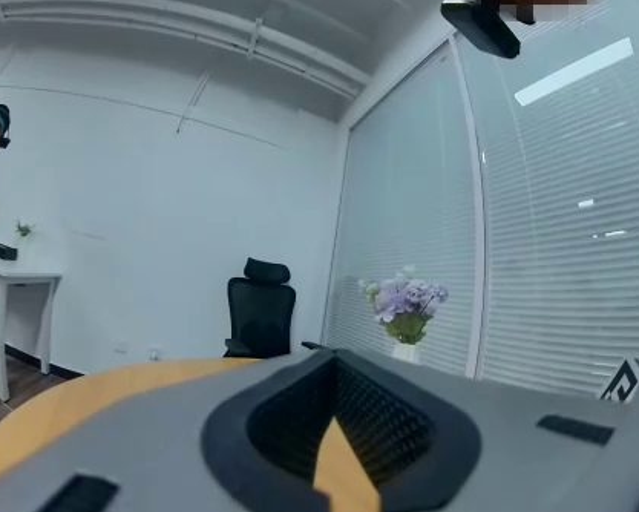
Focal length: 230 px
Query: please estimate depth for the point at column 370, row 39
Report lengths in metres. Digits only.
Result: 1.65
Query: If I'm looking through this camera, how far away is the point at column 412, row 216 in metres? Digits only.
Result: 0.98
Query: Estimate how far the point at column 221, row 276 lies from the black office chair at column 261, row 310 in the physical scene. Report lengths in metres. Digits only.
Result: 0.37
Query: How far are the point at column 370, row 39 and the point at column 141, row 209 from each other in metres? Digits only.
Result: 2.49
Query: Please determine whether the black office chair at column 261, row 310 is closer to the camera than the point at column 285, row 219.
Result: yes
Query: The point at column 221, row 276 is less than 0.88 meters from camera, true?
Result: no
